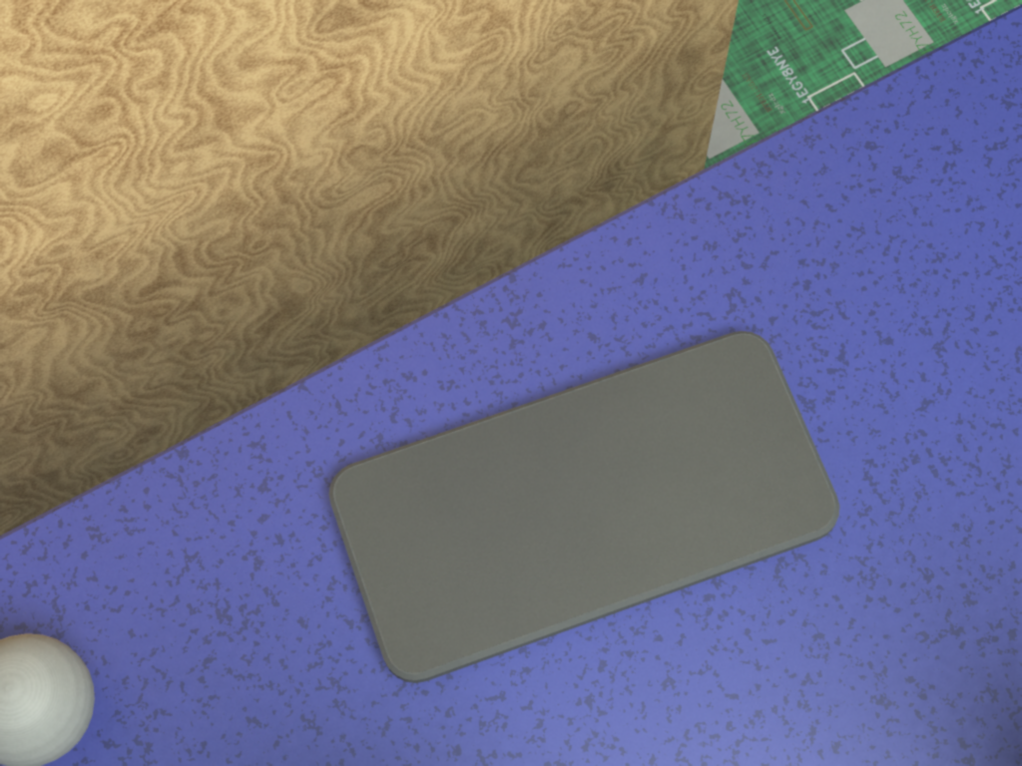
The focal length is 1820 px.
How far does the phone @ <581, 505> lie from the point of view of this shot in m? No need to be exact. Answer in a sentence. It's about 0.58 m away.
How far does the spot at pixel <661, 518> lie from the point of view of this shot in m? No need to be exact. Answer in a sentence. It's about 0.58 m away.
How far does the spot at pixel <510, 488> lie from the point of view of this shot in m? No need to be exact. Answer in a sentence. It's about 0.58 m away.
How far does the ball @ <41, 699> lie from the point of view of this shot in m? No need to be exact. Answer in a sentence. It's about 0.53 m away.
